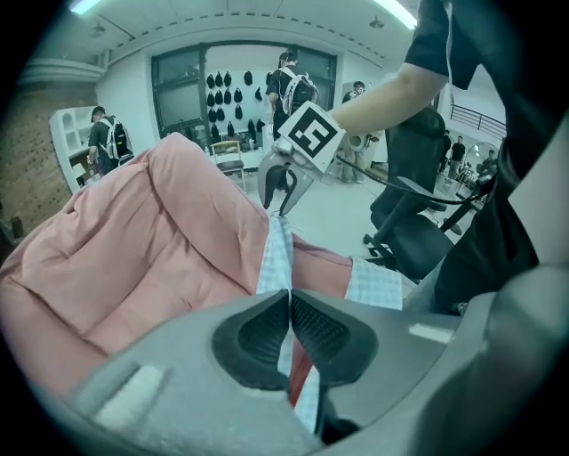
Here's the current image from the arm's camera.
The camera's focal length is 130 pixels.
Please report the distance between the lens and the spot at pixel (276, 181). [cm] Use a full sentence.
The range from the camera to the spot at pixel (276, 181) is 26.4 centimetres.
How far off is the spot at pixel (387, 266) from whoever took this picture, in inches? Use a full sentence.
Relative to the camera, the spot at pixel (387, 266) sits at a depth of 31.6 inches.
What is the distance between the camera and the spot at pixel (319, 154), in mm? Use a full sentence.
In camera coordinates, the spot at pixel (319, 154) has a depth of 179 millimetres.
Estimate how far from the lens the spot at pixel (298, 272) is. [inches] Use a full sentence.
From the viewpoint of this photo, the spot at pixel (298, 272) is 11.4 inches away.
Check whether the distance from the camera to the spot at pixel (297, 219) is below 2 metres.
Yes
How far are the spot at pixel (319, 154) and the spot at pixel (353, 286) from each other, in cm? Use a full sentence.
The distance separating the spot at pixel (319, 154) and the spot at pixel (353, 286) is roughly 25.8 centimetres.
